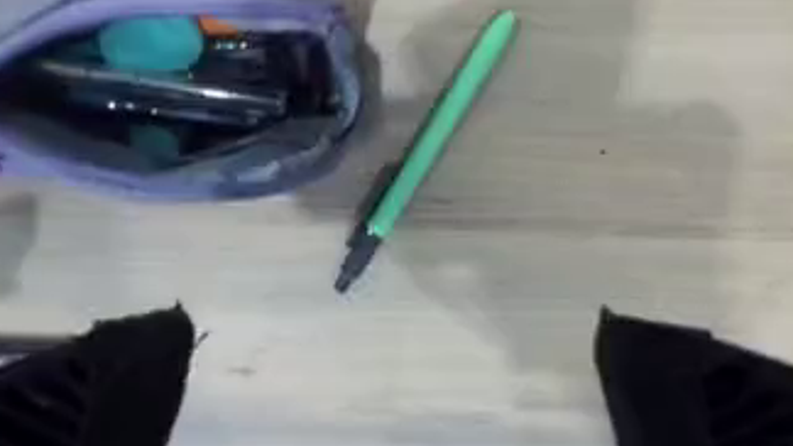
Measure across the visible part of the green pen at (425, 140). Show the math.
True size: about 13.8 cm
Edges: (338, 272), (511, 13)
Size in pixels = sqrt((511 - 338)^2 + (272 - 13)^2) = 311 px
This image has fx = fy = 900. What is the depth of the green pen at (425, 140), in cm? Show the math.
Distance = focal length * true size / size in pixels = 900 * 13.8 / 311 = 39.9 cm
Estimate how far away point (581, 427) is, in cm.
44.1
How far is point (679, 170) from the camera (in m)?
0.400
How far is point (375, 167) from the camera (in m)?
0.404
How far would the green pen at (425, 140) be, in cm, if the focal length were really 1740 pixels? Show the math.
Distance = focal length * true size / size in pixels = 1740 * 13.8 / 311 = 77.2 cm
